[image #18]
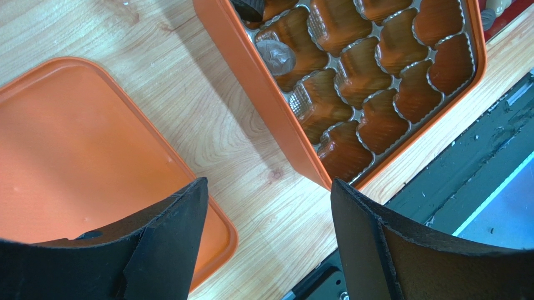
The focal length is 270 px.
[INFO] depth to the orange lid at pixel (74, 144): 7 inches
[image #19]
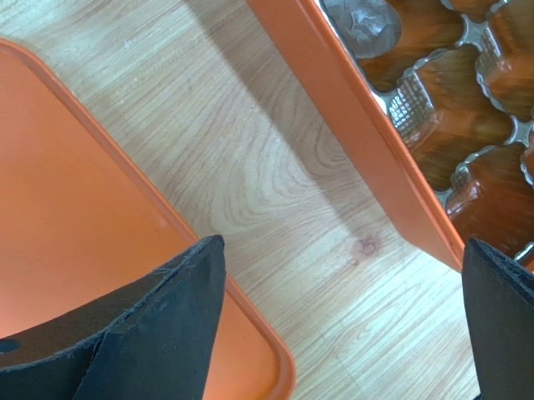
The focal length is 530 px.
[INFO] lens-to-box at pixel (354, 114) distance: 7 inches
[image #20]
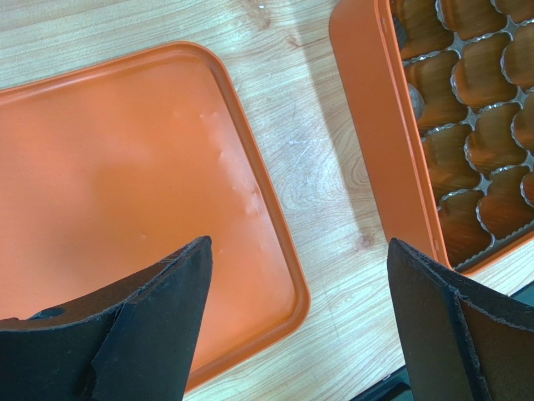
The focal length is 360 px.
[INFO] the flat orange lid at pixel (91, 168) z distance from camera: 8 inches
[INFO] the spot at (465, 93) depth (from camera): 9 inches
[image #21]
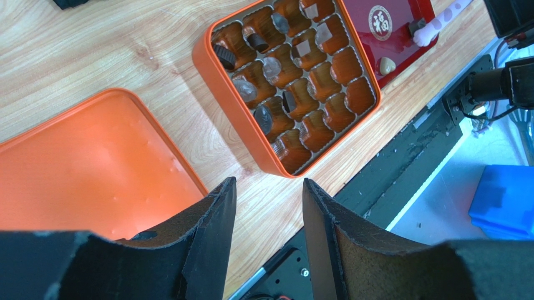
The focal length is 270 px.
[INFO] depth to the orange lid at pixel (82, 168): 10 inches
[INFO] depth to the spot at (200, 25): 12 inches
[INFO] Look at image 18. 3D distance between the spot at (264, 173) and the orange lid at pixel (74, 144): 5 inches
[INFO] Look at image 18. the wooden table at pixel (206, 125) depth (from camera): 8 inches
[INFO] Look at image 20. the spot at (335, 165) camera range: 9 inches
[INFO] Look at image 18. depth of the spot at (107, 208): 8 inches
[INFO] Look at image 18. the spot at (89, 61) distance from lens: 7 inches
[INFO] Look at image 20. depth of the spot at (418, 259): 4 inches
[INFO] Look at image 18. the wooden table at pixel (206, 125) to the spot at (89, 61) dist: 3 inches
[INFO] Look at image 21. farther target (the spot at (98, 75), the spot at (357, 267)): The spot at (98, 75)
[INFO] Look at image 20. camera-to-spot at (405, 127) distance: 7 inches
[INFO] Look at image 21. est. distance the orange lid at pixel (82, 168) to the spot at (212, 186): 5 inches
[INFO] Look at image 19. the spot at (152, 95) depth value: 8 inches
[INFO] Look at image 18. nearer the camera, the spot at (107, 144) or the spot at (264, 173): The spot at (107, 144)
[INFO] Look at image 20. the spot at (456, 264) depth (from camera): 9 inches
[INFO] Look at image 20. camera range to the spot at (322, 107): 9 inches
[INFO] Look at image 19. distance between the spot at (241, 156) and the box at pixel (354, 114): 2 inches
